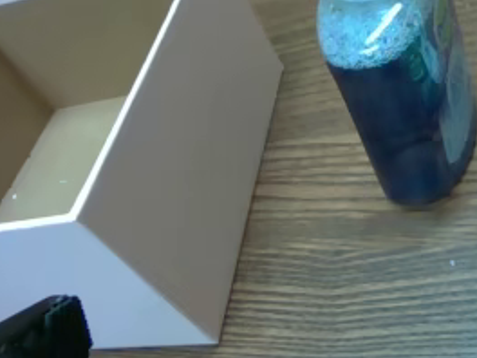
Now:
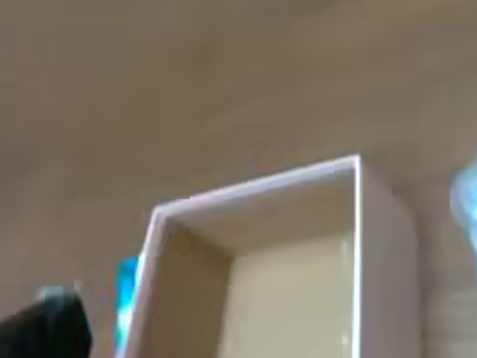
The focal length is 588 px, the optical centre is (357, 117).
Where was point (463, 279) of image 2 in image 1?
[321, 122]
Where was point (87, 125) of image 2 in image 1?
out of view
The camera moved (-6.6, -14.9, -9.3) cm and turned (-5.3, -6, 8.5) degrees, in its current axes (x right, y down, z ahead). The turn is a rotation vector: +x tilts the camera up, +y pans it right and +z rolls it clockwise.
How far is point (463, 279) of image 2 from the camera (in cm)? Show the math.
Match in image 1: (321, 122)
Lens distortion: small
Without the rotation = (321, 122) rotated by (5.3, 6, -8.5) degrees = (380, 68)
Shift in y = 68 - 279 = -211 px
Pixels from centre = 68 - 117 = -49 px
Depth = (focal length * move down - pixels from centre * move ahead) / shift = (588 * (-14.9) - (-49) * (-9.3)) / (-211) = (-8761.2 - 455.7) / (-211) = -9216.9 / (-211) = 43.7 cm
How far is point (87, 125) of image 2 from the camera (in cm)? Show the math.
Match in image 1: out of view, so can't triangulate
Depth ≈ 81.7 cm
